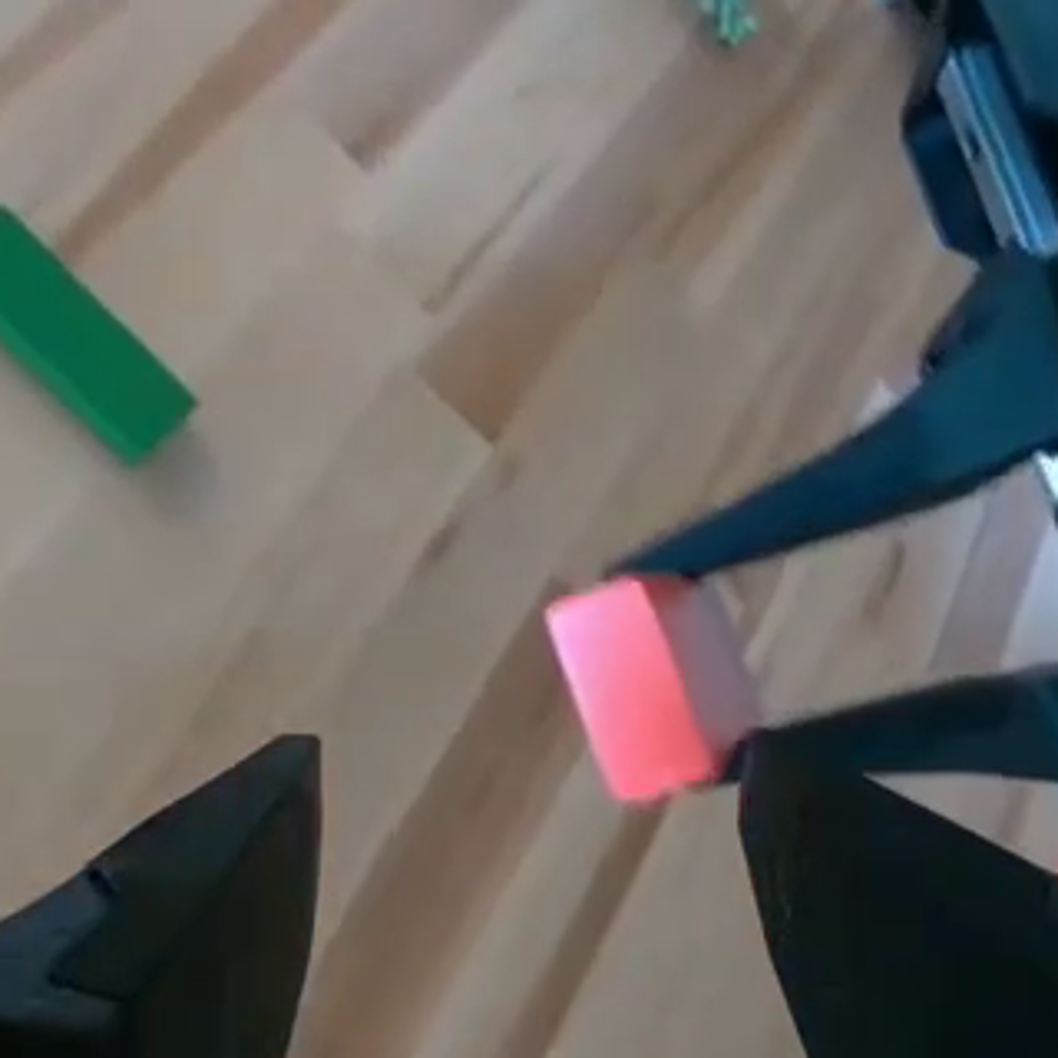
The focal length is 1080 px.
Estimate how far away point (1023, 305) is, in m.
0.151
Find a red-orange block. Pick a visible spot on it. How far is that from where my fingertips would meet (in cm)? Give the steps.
Where the fingertips would meet: pixel (552, 792), depth ≈ 11.0 cm
Red-orange block: pixel (639, 633), depth ≈ 14.8 cm
Ahead = object depth − fingertip depth = 14.8 − 11.0 = 3.8 cm
Right of the fingertips ≈ 1.6 cm
Down from the fingertips ≈ -1.5 cm
Total distance = √(ahead² + right² + down²) = √(3.8² + 1.6² + (-1.5)²) = 4.4 cm
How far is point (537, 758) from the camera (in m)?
0.366
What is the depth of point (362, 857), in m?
0.329
